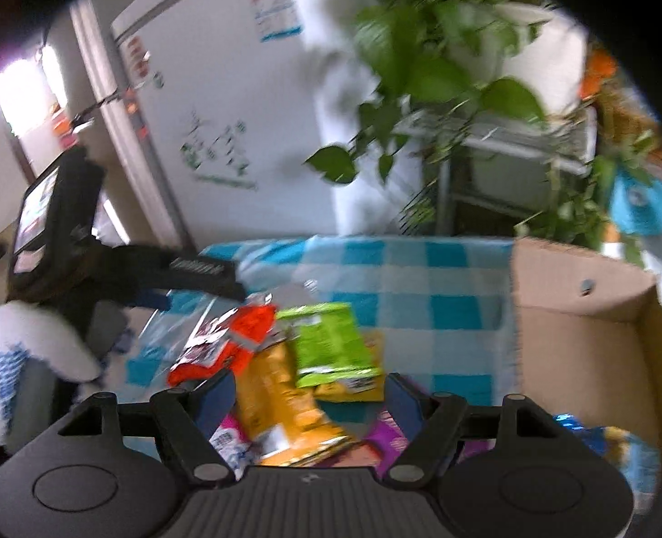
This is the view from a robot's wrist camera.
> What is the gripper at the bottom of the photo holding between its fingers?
Nothing is clearly held
> Please report the distance between the lens and the yellow-orange snack bag at (284, 412).
21.9 centimeters
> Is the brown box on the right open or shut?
The brown box is open at the top.
> Please compare the surface at (214, 274) and the surface at (524, 176) and say which is nearer to the camera.
the surface at (214, 274)
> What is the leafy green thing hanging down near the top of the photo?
A trailing houseplant
> camera to the lime-green rectangular snack packet at (333, 345) distance pls
27.5 centimeters
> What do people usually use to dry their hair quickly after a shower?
A hair dryer
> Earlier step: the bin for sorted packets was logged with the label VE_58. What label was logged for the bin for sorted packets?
VE_58
